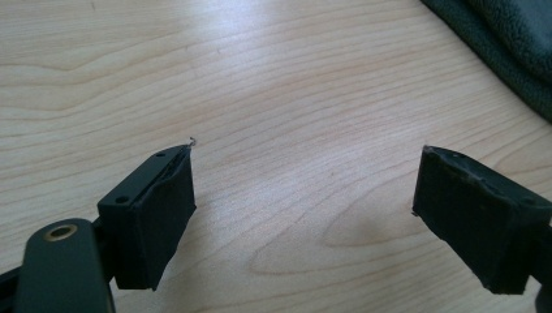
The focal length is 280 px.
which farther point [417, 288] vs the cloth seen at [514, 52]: The cloth seen at [514, 52]
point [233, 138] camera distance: 125 mm
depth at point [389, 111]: 141 mm
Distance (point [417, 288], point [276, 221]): 56 mm
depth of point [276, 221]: 109 mm
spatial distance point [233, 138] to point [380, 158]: 66 mm
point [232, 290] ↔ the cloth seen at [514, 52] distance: 187 mm
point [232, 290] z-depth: 96 mm
